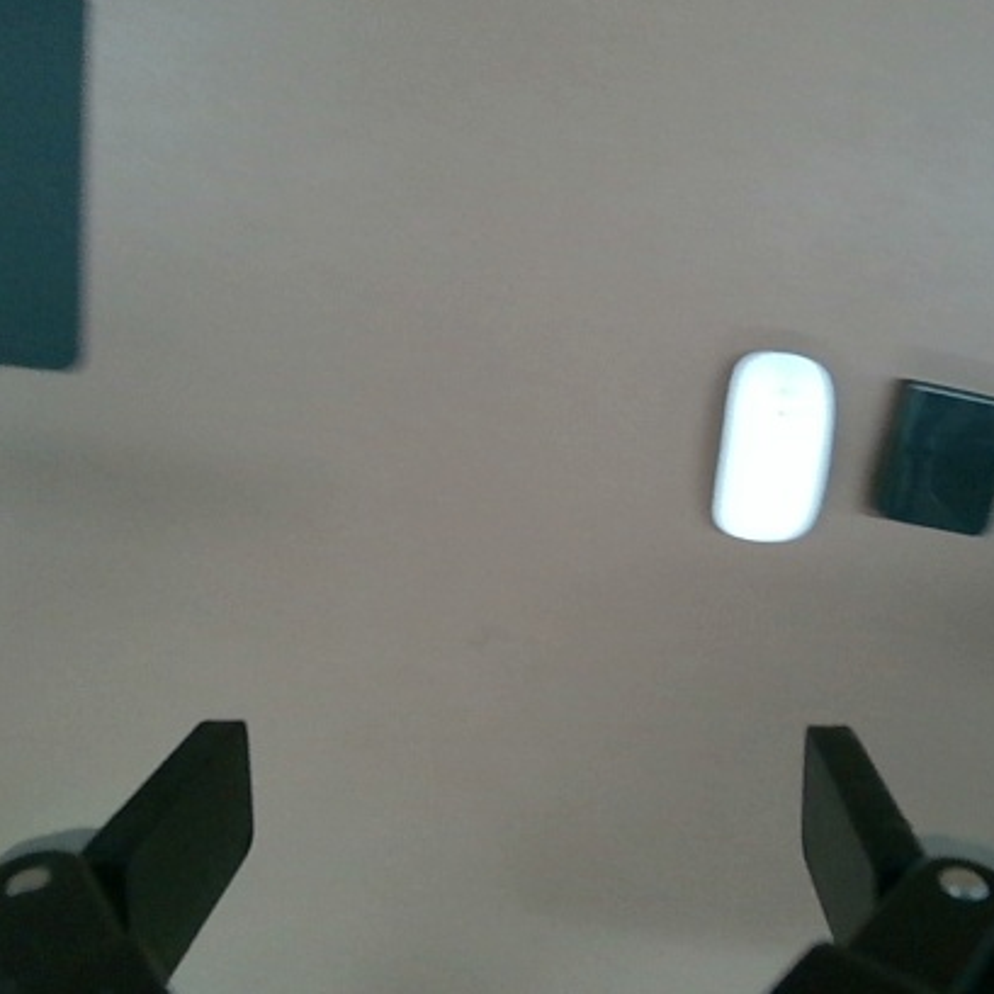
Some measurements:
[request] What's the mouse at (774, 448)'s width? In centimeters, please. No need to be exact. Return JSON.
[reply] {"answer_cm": 7}
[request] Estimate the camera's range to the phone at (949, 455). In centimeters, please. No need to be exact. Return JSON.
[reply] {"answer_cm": 56}
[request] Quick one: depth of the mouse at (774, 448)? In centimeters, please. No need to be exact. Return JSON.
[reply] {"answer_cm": 54}
